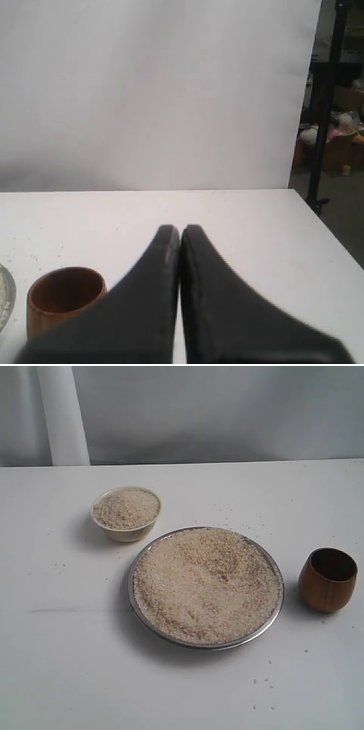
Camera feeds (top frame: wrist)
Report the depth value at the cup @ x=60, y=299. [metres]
0.368
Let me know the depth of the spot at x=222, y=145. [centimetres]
71.4
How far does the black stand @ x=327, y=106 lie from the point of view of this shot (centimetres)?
73.9
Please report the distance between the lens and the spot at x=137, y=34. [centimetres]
63.6
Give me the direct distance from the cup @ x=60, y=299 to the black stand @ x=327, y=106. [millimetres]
609
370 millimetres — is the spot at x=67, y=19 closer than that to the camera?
No.
